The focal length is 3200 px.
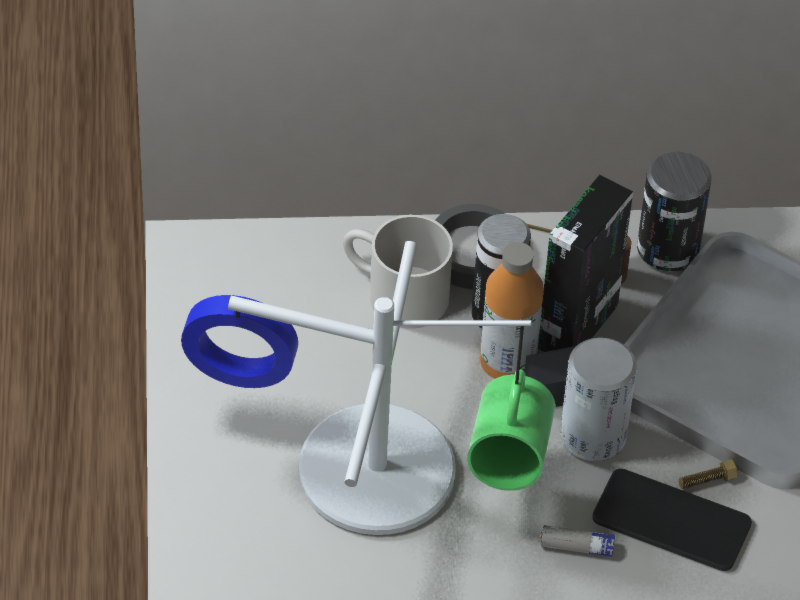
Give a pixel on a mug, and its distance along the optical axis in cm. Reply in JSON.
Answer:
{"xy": [426, 268], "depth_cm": 331.4}

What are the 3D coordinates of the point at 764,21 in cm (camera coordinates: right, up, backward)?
(40.6, 31.0, -356.4)

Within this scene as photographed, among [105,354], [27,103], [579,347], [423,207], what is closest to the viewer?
[579,347]

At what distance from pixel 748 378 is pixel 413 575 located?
1.378 feet

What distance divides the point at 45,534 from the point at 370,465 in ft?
3.20

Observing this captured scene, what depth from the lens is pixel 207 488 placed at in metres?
3.14

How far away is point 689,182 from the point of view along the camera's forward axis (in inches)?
127.84

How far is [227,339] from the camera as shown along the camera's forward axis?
128.16 inches

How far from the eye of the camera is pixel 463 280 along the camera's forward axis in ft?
10.82

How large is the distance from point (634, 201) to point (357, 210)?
329mm

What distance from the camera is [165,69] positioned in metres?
3.57

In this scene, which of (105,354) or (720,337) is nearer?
(720,337)

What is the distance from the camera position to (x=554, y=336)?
3.23 m

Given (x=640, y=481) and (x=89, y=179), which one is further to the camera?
(x=89, y=179)

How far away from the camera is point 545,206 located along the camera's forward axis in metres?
3.79

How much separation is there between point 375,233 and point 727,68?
58.2 centimetres

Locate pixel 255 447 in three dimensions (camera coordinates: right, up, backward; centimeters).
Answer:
(-14.3, -14.6, -317.0)

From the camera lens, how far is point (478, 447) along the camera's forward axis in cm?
306.2
